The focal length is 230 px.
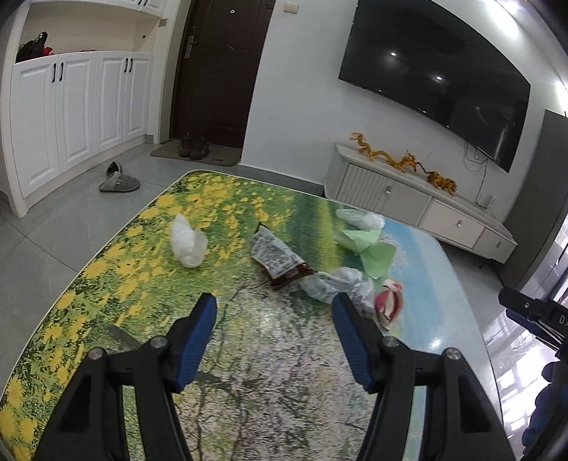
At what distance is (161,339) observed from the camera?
0.069 metres

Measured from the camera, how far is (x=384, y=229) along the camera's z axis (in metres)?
0.433

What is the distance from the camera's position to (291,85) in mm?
1222

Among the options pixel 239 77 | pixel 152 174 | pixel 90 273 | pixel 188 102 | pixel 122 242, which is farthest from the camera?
pixel 188 102

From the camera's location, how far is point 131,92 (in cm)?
138.0

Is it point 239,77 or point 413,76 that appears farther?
point 239,77

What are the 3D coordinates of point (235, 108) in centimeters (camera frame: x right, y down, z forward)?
(-43.4, -112.8, 187.6)

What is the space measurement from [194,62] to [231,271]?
2304 millimetres

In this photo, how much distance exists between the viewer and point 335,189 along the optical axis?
4.123 feet

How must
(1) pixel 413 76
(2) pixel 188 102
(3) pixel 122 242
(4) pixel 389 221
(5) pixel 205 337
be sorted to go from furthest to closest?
1. (2) pixel 188 102
2. (1) pixel 413 76
3. (4) pixel 389 221
4. (3) pixel 122 242
5. (5) pixel 205 337

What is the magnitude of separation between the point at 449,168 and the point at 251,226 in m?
1.664

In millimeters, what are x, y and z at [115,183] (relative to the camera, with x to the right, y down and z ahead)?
(-996, -289, 1078)

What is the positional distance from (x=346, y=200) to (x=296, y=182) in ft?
1.407

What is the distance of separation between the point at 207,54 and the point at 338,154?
163.1 centimetres

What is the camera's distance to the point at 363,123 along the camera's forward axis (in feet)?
4.219

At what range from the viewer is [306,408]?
0.148 metres

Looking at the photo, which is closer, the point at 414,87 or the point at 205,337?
the point at 205,337

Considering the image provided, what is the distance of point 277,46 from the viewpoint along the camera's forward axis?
1.084 m

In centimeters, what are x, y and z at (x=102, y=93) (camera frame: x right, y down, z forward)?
(-132.2, -103.5, 106.7)

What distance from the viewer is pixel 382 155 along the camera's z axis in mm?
1302

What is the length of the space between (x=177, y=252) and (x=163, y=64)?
2.195 metres

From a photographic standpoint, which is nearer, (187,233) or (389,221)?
(187,233)

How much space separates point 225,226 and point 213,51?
7.086 feet
